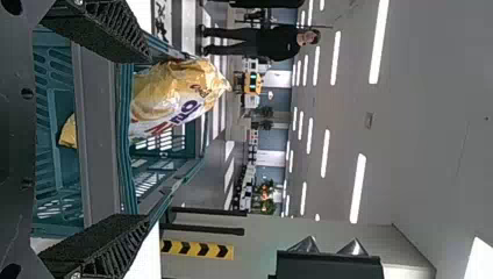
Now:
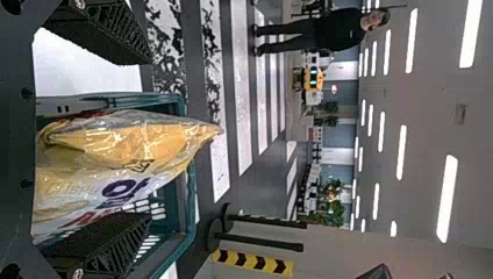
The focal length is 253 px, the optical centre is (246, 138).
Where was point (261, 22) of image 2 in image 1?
[207, 24]
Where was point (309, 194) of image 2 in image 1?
[245, 193]
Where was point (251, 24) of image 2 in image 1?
[199, 24]
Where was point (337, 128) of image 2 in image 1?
[271, 132]
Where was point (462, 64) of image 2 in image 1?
[370, 80]
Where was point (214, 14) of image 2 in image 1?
[166, 9]
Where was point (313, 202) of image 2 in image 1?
[248, 201]
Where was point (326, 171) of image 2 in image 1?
[260, 172]
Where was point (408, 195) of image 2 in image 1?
[329, 190]
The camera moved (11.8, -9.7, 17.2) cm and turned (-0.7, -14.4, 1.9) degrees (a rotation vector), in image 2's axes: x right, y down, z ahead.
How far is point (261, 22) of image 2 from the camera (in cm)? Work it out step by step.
In image 1: (207, 24)
Lens distortion: small
Corrected for the turn = (207, 24) rotated by (0.7, 14.4, -1.9) degrees = (267, 22)
Shift in x = 267 - 261 = 6 px, too small to triangulate
Estimated depth: about 393.3 cm
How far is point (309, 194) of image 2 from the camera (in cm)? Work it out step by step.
In image 1: (245, 193)
Lens distortion: small
Corrected for the turn = (245, 193) rotated by (0.7, 14.4, -1.9) degrees = (312, 190)
Shift in y = 190 - 194 = -4 px, too small to triangulate
Estimated depth: about 931.1 cm
